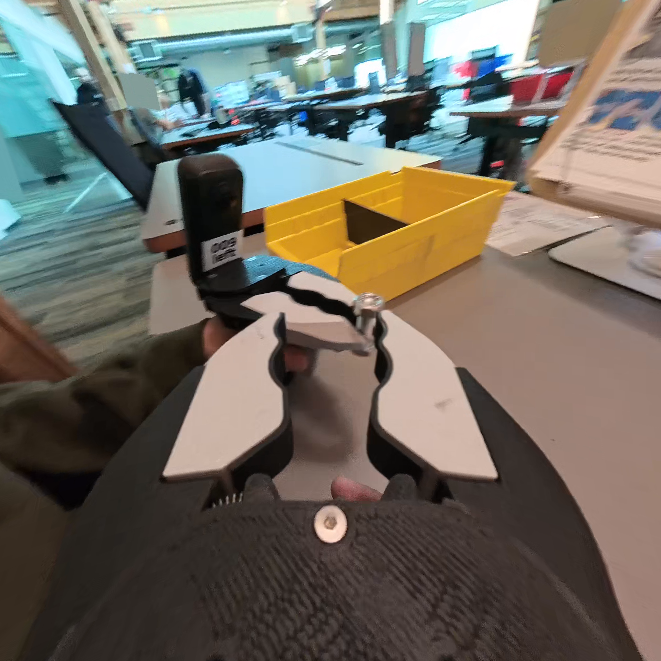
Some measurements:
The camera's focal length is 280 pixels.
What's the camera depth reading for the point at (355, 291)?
0.326m.
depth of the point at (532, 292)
0.357m.
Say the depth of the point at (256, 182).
0.811m.
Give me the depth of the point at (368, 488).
0.205m.
